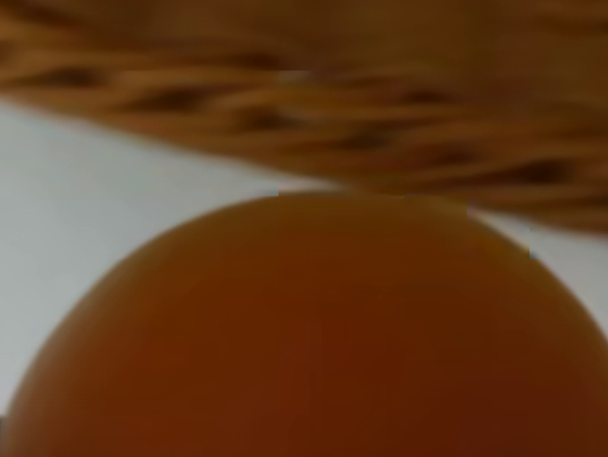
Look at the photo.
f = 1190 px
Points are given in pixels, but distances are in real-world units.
line length the spot at (142, 167) to the spot at (26, 138) = 2.4cm.
the spot at (465, 187) distance from viewpoint = 18.2cm.
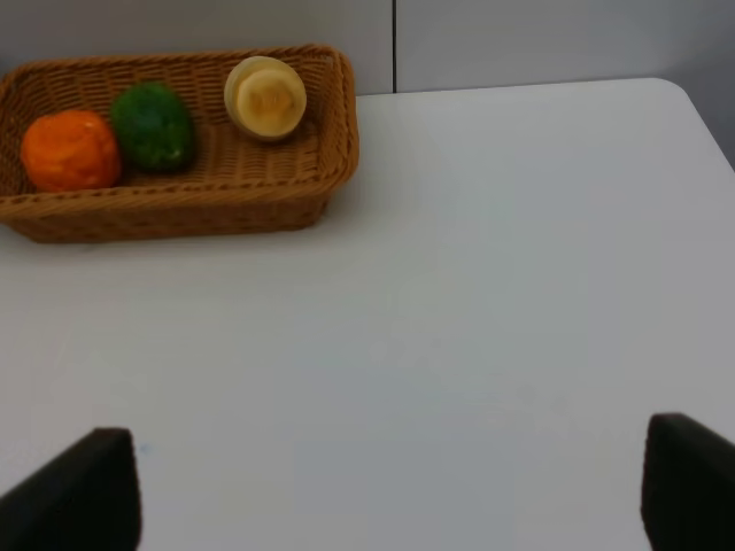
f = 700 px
line length the white table at (482, 299) to the tan basket at (185, 207) = 22.2cm.
the tan basket at (185, 207) distance from viewpoint = 49.8cm.
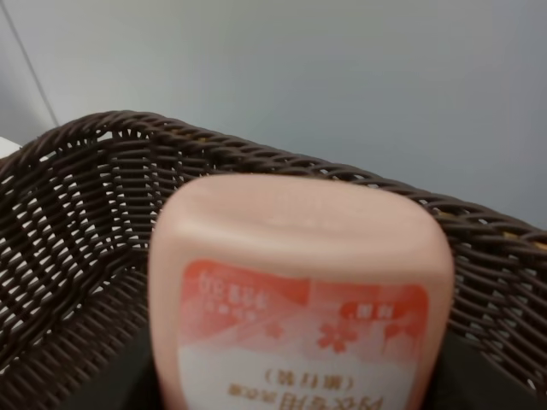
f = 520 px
line length the spot at (261, 137) to the spot at (20, 114) = 34.7cm.
the spot at (420, 140) distance from viewpoint = 35.6cm.
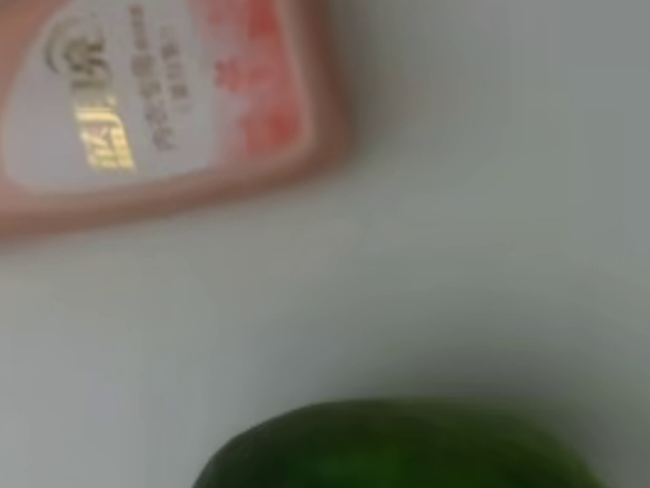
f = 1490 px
line length the pink bottle at (82, 94) to the spot at (531, 369) = 10.3cm.
the pink bottle at (82, 94) distance from viewpoint = 28.1cm.
